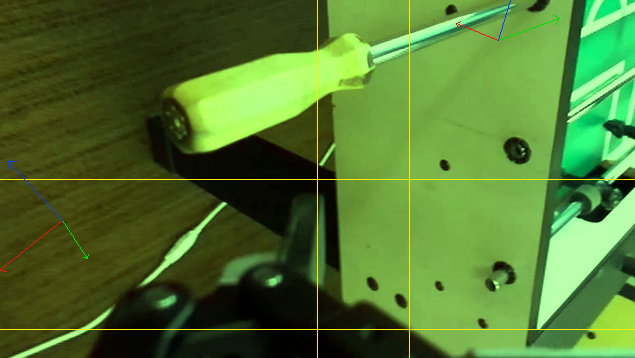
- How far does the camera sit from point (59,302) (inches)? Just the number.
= 50.5
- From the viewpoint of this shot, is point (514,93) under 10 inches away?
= Nope
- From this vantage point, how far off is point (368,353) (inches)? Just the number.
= 3.5
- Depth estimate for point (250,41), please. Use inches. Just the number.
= 53.9
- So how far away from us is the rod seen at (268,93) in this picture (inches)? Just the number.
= 12.2
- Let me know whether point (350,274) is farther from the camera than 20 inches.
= Yep
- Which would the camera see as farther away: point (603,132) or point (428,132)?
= point (603,132)
